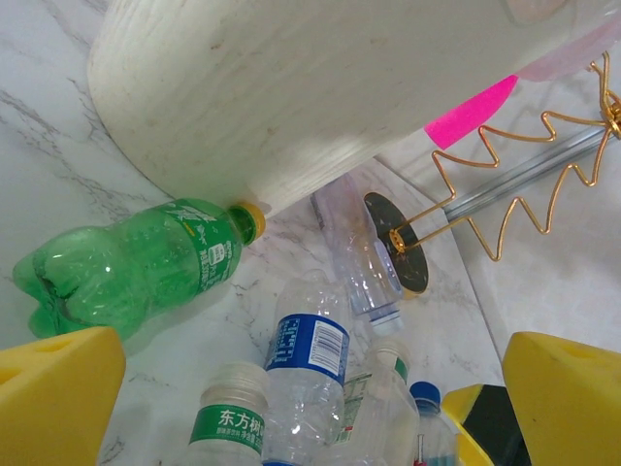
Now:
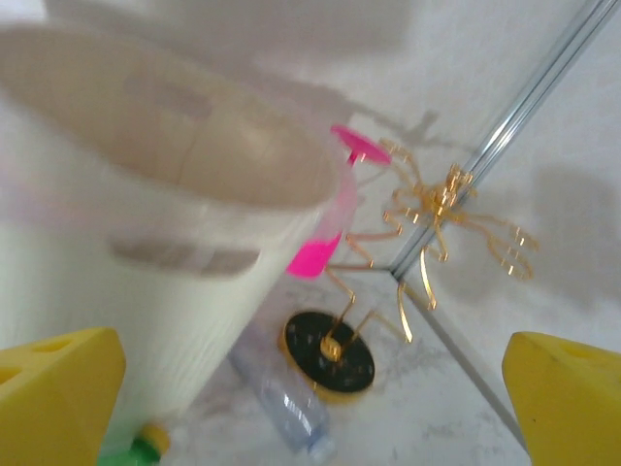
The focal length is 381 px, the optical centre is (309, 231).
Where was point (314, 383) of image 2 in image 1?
hidden
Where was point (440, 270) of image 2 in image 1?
[497, 228]
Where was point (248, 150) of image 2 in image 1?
out of view
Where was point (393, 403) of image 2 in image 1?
[431, 319]
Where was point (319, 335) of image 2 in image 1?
[389, 224]
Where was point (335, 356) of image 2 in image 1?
[399, 249]
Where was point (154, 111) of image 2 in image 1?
out of view
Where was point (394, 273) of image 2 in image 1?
[446, 214]
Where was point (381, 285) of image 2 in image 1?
[436, 218]
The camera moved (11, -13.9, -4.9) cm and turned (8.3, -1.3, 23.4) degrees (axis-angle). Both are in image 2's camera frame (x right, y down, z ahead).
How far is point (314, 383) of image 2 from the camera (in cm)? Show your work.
In image 1: hidden, so can't triangulate
Depth by eye ≈ 49.9 cm
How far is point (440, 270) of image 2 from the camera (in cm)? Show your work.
In image 1: (497, 228)
Lens distortion: small
Corrected for the turn = (497, 228) rotated by (-8.3, 1.3, -23.4) degrees = (501, 205)
Parallax in y = 205 - 270 = -65 px
Pixels from centre = 205 - 231 = -26 px
Depth = (focal length · move down - pixels from centre · move ahead) / parallax = (381 · (-13.9) - (-26) · (-4.9)) / (-65) = (-5295.9 - 127.4) / (-65) = -5423.3 / (-65) = 83.4 cm
